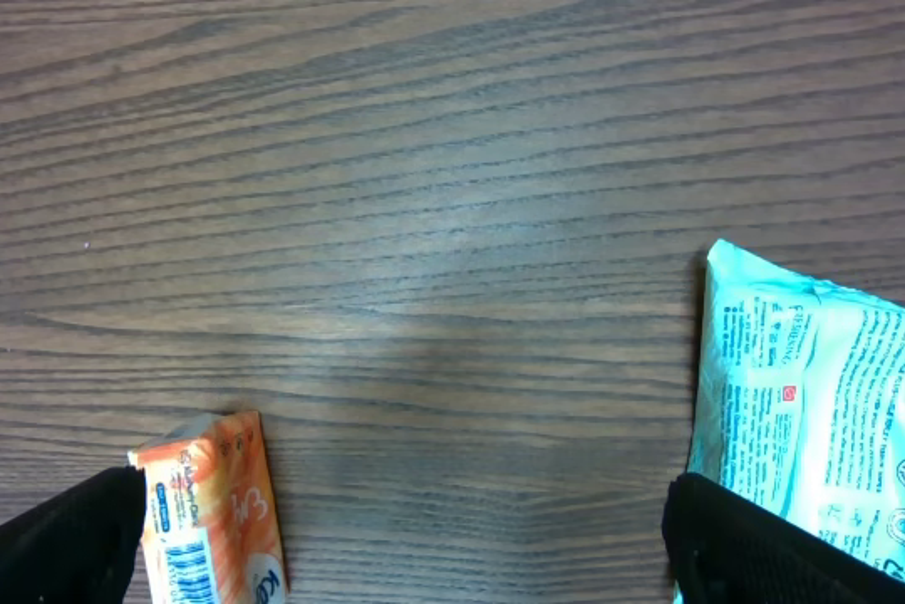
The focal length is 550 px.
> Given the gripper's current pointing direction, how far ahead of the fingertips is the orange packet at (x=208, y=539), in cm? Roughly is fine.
That'd be 5 cm.
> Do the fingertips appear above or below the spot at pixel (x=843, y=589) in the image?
The fingertips appear above the spot at pixel (x=843, y=589) in the image.
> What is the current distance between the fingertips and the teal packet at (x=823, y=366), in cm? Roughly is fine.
The teal packet at (x=823, y=366) is 16 cm away.
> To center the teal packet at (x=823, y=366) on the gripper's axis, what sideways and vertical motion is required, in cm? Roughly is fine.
To line the gripper up with the teal packet at (x=823, y=366) in its own frame, it should move 13 cm to the right and 2 cm down.
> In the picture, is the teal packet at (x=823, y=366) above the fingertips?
Yes.
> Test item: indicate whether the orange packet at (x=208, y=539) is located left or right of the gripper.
Left, I think.
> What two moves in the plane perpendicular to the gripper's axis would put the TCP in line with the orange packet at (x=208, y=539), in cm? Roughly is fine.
The gripper should go 6 cm to the left and 6 cm down.
